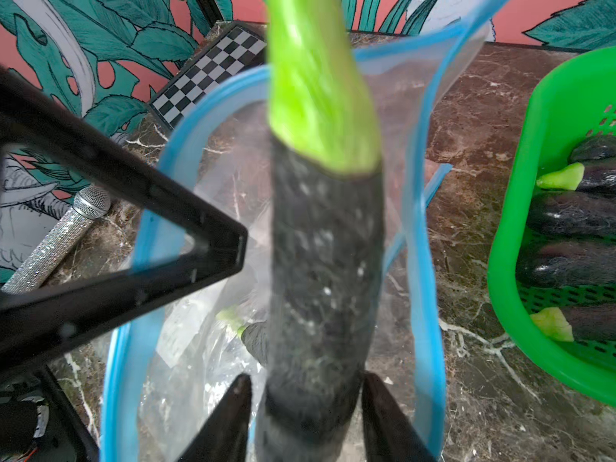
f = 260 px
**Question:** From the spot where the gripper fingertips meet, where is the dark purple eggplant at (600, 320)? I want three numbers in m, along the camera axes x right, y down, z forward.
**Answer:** [0.235, 0.010, 0.110]

